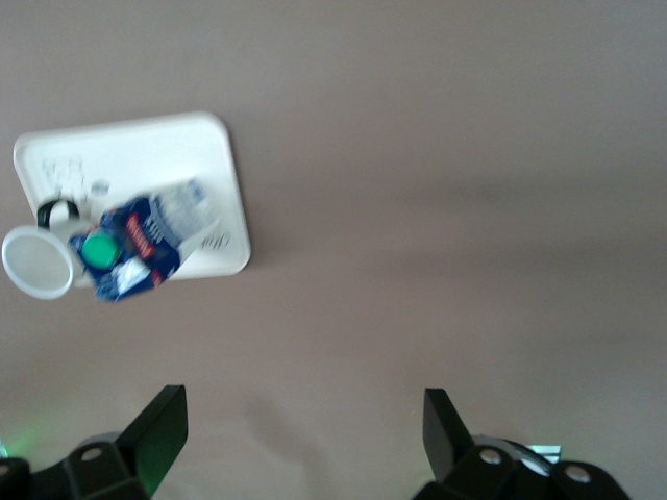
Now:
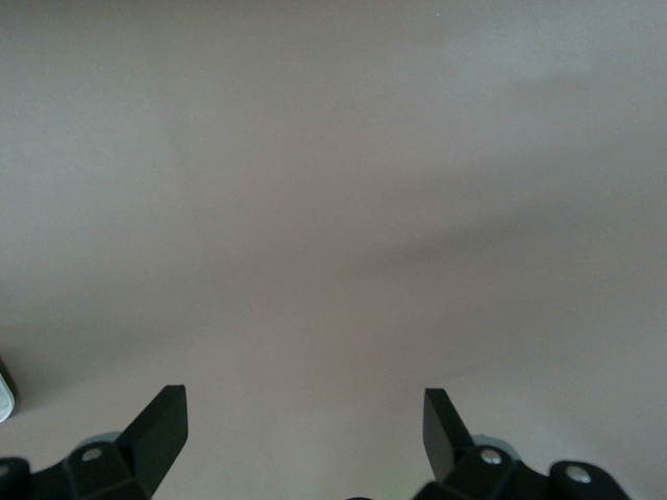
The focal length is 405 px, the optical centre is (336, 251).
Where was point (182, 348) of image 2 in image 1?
[413, 233]
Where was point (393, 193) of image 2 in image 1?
out of view
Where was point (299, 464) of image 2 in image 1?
[487, 376]
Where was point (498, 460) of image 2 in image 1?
on the gripper
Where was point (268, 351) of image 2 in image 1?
[497, 254]
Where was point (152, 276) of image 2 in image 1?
[408, 152]
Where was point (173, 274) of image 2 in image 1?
[429, 153]
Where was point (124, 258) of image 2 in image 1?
[385, 128]
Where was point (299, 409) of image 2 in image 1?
[507, 322]
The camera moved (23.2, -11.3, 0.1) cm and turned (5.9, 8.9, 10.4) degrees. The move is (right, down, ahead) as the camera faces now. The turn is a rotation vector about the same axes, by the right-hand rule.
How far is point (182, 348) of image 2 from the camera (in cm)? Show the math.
Same point in image 1: (413, 233)
Lens distortion: small
Corrected for the turn = (413, 233) rotated by (-5.9, -8.9, -10.4) degrees = (349, 267)
Shift in x = 349 - 182 = 167 px
Pixels from centre = 349 - 336 = 13 px
Depth = (focal length · move right - pixels from centre · move ahead) / shift = (405 · 23.2 - 13 · 0.1) / 167 = (9396 - 1.3) / 167 = 9394.7 / 167 = 56.3 cm
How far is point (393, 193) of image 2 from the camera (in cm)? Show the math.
Same point in image 1: out of view, so can't triangulate
Estimated depth ≈ 53.4 cm
